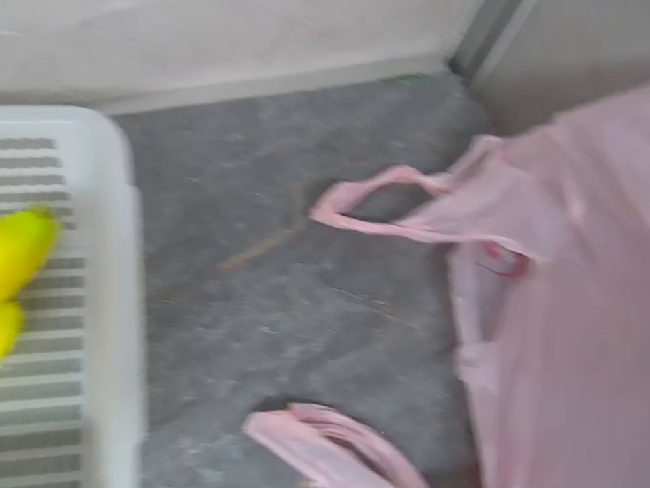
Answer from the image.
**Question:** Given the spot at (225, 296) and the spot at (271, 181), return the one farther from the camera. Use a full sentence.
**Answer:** Comparing the spot at (225, 296) with the spot at (271, 181), the object at greater depth is the spot at (271, 181).

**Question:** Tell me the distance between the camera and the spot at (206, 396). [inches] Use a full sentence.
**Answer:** Along the camera's viewing axis, the spot at (206, 396) is 12.4 inches out.

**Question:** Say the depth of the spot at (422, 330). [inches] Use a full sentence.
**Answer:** Seen from the camera, the spot at (422, 330) lies at a depth of 15.3 inches.

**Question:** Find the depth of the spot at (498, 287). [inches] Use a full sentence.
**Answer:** From the lens, the spot at (498, 287) is about 15.8 inches away.

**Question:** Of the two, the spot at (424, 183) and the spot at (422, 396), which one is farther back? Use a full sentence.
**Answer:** Measured from the camera, the farther of the spot at (424, 183) and the spot at (422, 396) is the spot at (424, 183).

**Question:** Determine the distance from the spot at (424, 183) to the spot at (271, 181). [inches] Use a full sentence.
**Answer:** The spot at (424, 183) and the spot at (271, 181) sit about 5.2 inches from each other.

